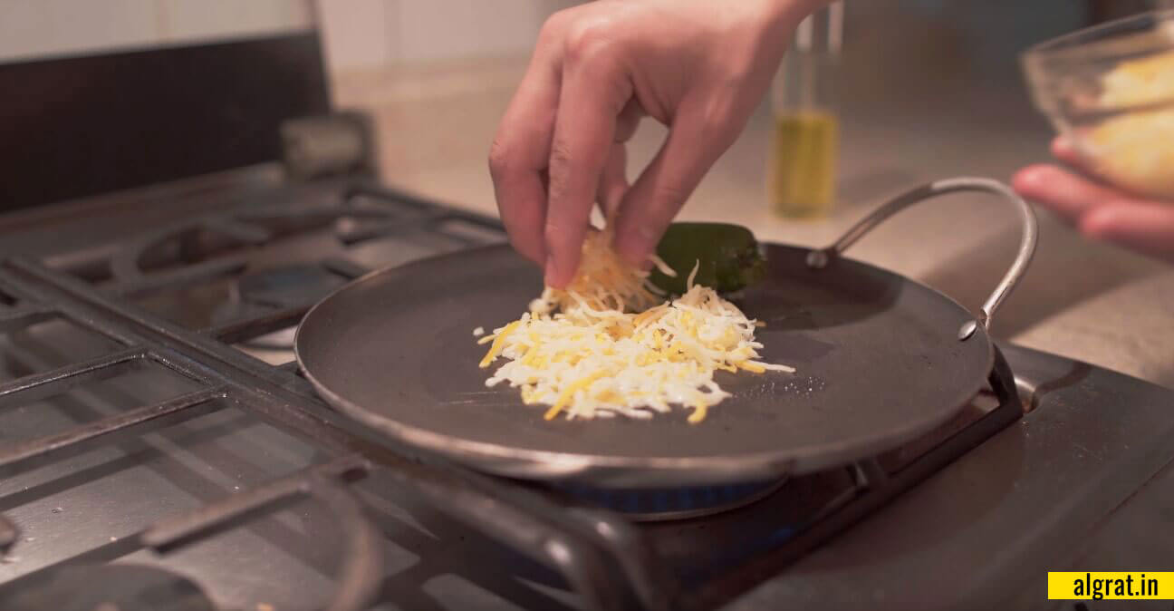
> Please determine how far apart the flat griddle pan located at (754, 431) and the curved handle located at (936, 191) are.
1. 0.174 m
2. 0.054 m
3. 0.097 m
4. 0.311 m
1. 0.174 m
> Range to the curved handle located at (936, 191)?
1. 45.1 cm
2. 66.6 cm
2. 66.6 cm
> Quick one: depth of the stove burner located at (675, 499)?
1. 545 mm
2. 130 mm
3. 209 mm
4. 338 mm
1. 545 mm
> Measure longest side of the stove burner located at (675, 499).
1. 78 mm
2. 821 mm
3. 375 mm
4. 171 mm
1. 78 mm
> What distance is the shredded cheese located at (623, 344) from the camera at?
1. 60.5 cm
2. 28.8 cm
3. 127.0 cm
1. 60.5 cm
